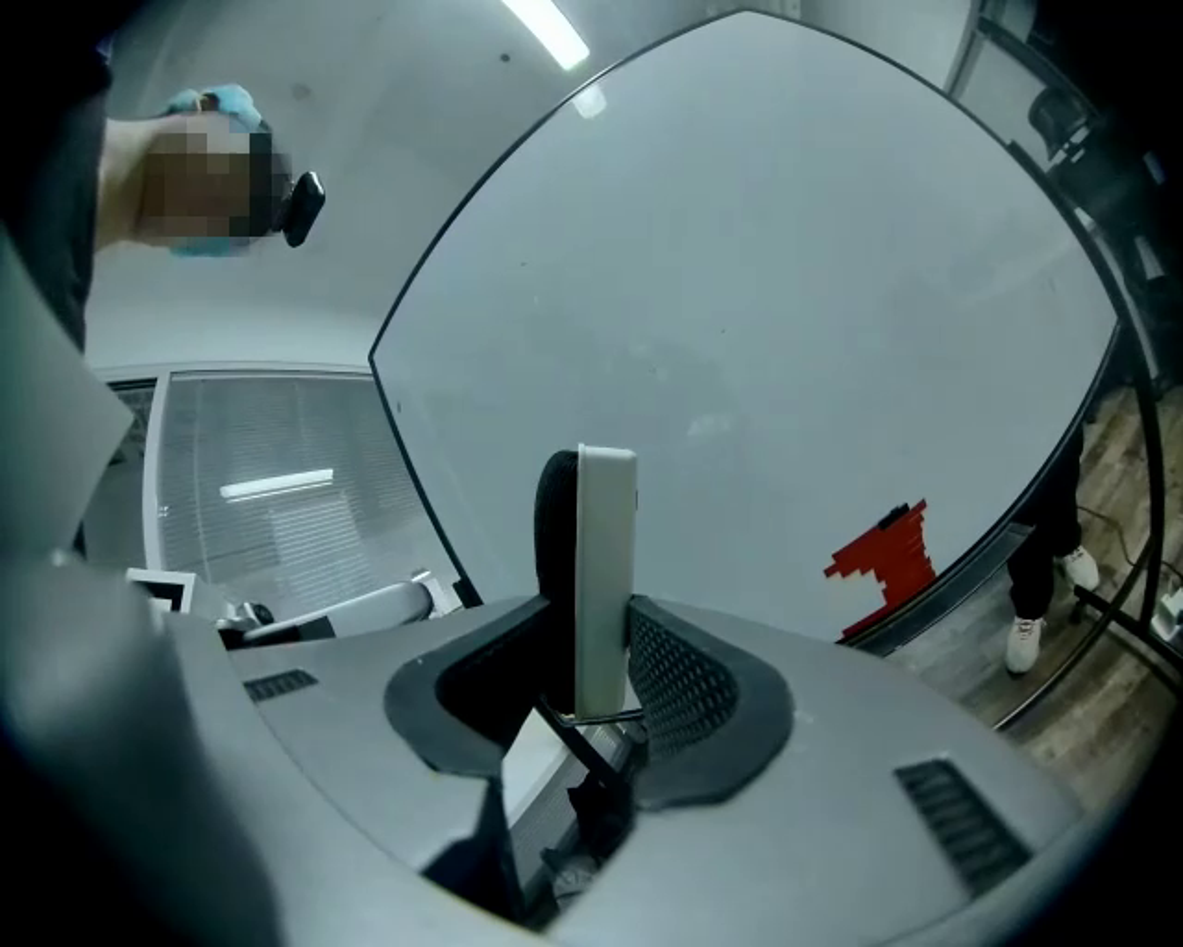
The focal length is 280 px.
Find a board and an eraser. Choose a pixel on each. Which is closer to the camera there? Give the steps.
Board: at (777, 298), depth: about 19.9 cm
Eraser: at (605, 539), depth: about 10.3 cm
Compare the depths: 10.3 < 19.9
Closer to the camera: eraser
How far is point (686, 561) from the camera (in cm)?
26.5
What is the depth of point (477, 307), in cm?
35.5
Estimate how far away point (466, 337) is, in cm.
36.9
